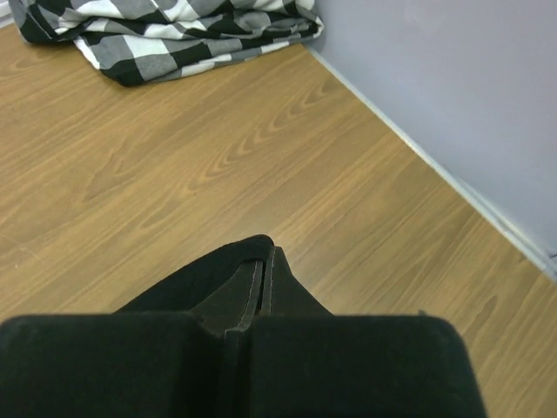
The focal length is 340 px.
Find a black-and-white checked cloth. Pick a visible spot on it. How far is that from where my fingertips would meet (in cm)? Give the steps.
Where the fingertips would meet: pixel (266, 256), depth: about 14.9 cm
Black-and-white checked cloth: pixel (140, 41), depth: about 38.5 cm
Forward = object depth - fingertip depth = 38.5 - 14.9 = 23.6 cm
Right of the fingertips: about -15.4 cm
Down from the fingertips: about -21.2 cm
Total distance = sqrt(forward^2 + right^2 + down^2) = sqrt(23.6^2 + (-15.4)^2 + (-21.2)^2) = 35.3 cm
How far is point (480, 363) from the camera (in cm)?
31.6
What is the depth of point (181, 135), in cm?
36.6
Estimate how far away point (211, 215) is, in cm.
33.9
